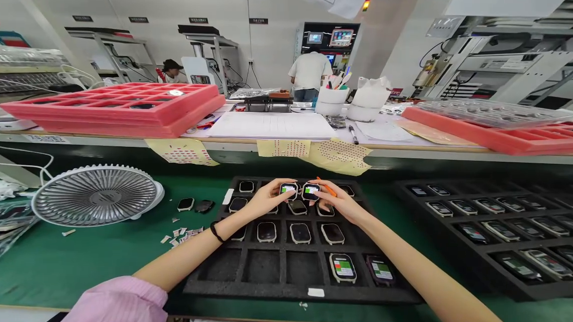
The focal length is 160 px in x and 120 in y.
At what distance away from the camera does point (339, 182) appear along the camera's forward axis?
48.5 centimetres

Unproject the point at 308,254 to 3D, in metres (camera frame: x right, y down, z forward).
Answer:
(0.040, 0.233, 0.305)

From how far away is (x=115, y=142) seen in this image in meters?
0.373

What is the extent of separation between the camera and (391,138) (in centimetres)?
40.3

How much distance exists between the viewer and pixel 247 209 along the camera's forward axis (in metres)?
0.297

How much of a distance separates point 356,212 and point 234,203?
0.877ft

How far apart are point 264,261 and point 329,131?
38.6cm

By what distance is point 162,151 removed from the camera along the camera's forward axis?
38.8cm

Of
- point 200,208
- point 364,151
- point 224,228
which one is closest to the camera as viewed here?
point 224,228

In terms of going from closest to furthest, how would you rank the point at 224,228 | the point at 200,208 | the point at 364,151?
the point at 224,228
the point at 364,151
the point at 200,208

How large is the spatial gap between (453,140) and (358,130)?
0.216 m

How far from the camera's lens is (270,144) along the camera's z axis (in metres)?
0.368

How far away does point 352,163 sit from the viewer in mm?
420

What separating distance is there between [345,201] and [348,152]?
15.4 centimetres

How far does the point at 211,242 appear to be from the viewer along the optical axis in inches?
10.18

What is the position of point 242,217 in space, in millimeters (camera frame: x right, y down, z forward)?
(-82, 140, 291)

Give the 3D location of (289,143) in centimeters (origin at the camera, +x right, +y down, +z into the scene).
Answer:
(0.7, -5.4, 36.9)

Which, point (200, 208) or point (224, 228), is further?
point (200, 208)

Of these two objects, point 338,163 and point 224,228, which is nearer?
point 224,228

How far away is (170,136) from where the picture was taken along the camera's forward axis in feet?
1.072

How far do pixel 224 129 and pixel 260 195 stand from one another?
0.750 feet

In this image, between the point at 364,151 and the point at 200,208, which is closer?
the point at 364,151

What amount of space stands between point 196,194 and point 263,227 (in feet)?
0.923
